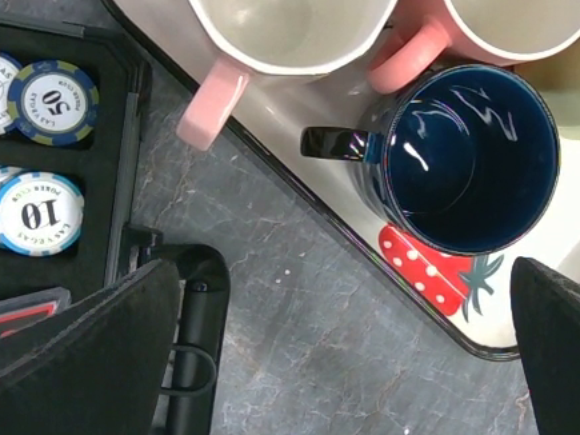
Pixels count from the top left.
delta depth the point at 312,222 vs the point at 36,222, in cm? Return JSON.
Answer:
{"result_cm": 6.4}
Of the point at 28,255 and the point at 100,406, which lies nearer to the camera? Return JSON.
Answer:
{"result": "point at 100,406"}
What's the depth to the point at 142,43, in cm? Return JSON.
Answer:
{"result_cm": 30.4}
